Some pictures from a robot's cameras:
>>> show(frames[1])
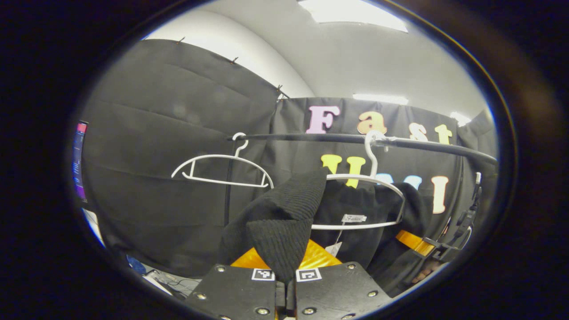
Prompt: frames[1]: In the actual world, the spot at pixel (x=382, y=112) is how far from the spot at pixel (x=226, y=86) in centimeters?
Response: 129 cm.

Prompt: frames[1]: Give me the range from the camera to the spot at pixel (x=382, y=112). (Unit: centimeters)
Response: 86 cm.

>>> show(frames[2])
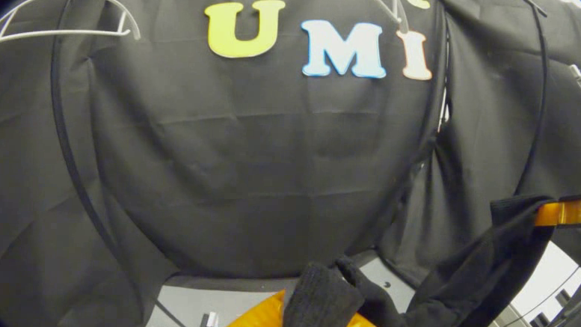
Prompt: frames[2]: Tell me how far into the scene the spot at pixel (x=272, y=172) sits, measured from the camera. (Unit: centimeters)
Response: 85 cm.

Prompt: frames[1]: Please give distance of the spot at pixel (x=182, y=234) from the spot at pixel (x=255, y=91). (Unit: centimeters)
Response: 154 cm.

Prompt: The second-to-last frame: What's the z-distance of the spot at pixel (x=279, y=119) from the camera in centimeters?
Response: 142 cm.

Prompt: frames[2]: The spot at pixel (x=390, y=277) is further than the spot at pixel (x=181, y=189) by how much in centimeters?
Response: 16 cm.

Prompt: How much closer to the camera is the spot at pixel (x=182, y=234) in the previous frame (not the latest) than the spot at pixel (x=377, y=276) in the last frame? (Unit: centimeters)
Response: 36 cm.

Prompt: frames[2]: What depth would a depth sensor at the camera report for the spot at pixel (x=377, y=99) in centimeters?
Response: 81 cm.

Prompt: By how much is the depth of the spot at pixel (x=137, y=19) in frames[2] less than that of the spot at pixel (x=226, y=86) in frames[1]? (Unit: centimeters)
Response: 26 cm.

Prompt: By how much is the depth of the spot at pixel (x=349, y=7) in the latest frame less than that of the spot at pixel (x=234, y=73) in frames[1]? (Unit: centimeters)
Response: 29 cm.

